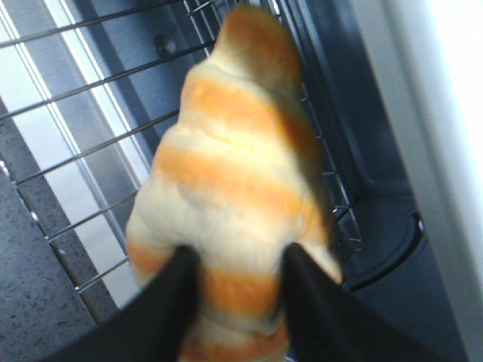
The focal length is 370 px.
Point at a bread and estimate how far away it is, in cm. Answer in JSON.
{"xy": [234, 190], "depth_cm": 10.8}
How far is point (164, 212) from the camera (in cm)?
11.2
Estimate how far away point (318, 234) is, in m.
0.121
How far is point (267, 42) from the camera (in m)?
0.123
